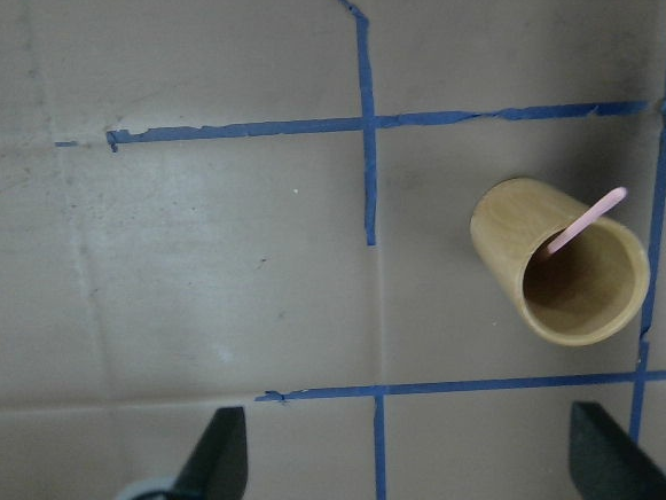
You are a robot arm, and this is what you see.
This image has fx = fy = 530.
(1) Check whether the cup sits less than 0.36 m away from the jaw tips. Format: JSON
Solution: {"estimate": true}
